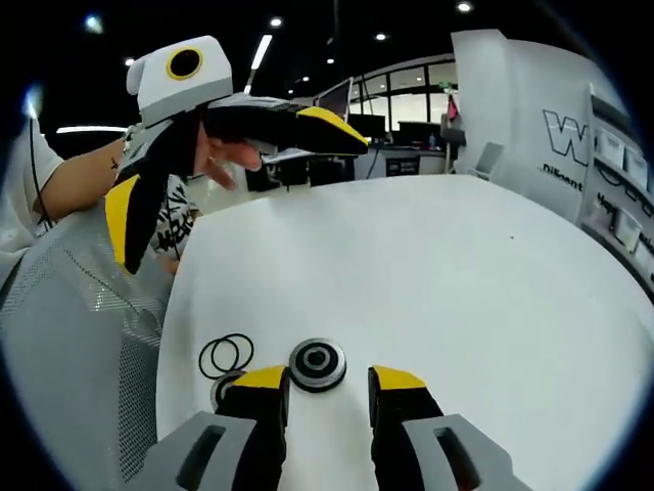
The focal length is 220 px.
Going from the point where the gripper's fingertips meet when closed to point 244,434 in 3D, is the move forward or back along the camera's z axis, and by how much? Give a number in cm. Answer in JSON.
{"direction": "back", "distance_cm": 7.9}

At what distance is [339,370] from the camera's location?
0.451 feet

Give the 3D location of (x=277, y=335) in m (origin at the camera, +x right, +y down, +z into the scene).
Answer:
(-0.048, 0.069, 0.187)

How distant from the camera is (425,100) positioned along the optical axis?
227.9 centimetres

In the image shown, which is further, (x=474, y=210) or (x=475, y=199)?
(x=475, y=199)

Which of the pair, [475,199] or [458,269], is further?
[475,199]

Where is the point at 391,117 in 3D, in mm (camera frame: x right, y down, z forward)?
(1048, -2409, 2946)

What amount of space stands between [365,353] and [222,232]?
354 mm

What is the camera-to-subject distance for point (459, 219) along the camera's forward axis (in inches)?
15.26

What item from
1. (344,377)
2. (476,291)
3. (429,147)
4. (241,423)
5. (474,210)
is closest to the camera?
(241,423)

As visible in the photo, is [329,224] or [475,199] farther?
[475,199]

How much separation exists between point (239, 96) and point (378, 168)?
6.461 ft

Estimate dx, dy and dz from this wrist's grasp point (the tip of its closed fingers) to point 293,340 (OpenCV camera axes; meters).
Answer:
(-0.036, 0.010, 0.057)

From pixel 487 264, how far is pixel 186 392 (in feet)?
1.29

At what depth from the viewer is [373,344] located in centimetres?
17.4

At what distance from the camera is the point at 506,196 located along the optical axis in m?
0.58

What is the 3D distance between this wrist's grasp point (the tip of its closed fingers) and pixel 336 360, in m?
0.02

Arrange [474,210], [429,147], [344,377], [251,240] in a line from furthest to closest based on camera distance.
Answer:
[429,147]
[474,210]
[251,240]
[344,377]

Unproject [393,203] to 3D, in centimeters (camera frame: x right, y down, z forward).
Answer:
(14.7, -13.1, 46.7)

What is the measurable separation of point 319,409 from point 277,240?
26.4 centimetres

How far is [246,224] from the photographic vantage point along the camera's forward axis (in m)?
0.41

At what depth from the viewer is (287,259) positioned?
0.963 ft

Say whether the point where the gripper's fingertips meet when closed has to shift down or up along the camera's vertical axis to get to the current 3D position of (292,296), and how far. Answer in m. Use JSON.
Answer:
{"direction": "up", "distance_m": 0.023}

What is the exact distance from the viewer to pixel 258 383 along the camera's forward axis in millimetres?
85

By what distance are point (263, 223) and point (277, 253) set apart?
0.13 meters

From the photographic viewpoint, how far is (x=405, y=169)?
74.65 inches

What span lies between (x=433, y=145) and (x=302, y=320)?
248.4cm
